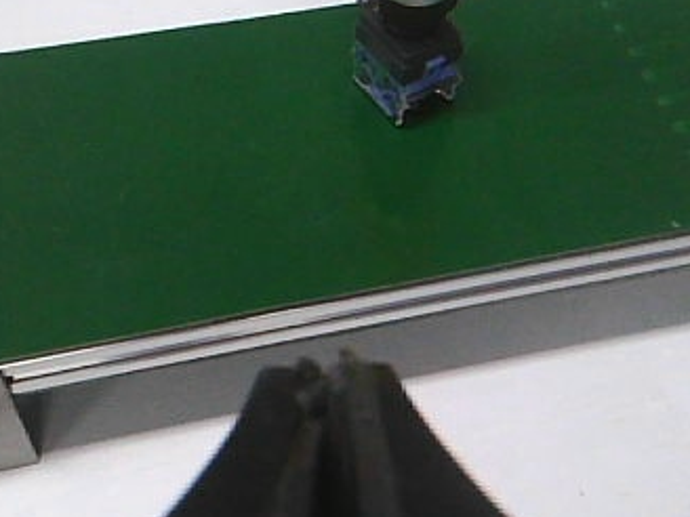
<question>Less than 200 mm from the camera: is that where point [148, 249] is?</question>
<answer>no</answer>
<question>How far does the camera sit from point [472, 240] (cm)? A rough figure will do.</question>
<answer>38 cm</answer>
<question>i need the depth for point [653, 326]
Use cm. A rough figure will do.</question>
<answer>44 cm</answer>
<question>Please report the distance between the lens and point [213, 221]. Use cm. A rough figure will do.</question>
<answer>38 cm</answer>
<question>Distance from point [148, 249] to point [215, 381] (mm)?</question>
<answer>75 mm</answer>
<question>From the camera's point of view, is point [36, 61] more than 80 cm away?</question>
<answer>no</answer>
